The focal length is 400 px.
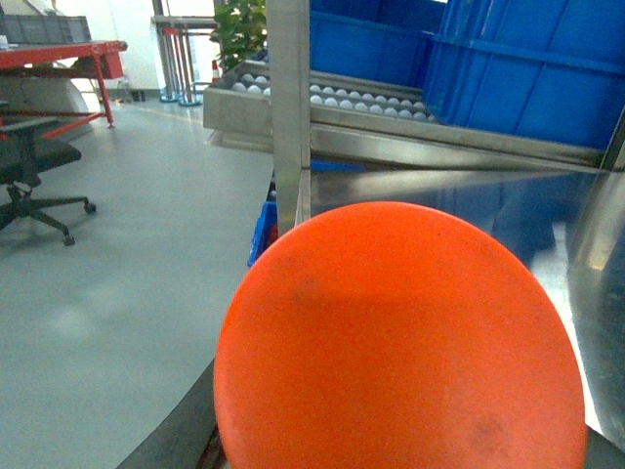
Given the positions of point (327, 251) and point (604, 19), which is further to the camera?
point (604, 19)

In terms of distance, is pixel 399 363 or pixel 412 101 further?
pixel 412 101

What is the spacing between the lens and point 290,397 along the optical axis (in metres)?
0.063

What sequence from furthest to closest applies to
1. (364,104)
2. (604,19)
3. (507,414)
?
1. (364,104)
2. (604,19)
3. (507,414)

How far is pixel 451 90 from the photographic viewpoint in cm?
82.6

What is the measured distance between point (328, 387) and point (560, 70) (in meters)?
0.869

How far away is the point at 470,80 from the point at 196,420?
0.816m

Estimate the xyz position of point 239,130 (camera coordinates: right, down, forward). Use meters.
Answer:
(-0.148, -0.208, 0.726)

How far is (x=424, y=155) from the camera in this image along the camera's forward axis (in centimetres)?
72.8

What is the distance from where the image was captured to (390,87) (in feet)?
3.731

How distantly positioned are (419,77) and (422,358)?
1264 mm

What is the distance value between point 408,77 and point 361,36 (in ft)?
0.610

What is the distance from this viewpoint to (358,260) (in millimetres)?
70

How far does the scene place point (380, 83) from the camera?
113.6cm

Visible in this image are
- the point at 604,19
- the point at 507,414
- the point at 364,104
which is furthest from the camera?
the point at 364,104

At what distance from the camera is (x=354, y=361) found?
6.4 centimetres

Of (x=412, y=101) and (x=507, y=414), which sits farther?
(x=412, y=101)

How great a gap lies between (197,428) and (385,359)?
0.036m

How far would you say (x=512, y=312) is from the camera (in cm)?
6.6

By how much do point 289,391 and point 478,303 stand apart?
35mm

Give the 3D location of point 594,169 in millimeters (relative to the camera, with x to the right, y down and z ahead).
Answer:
(529, -140, 747)

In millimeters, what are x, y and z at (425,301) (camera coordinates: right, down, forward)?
(18, 10, 67)

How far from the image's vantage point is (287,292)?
0.069 m
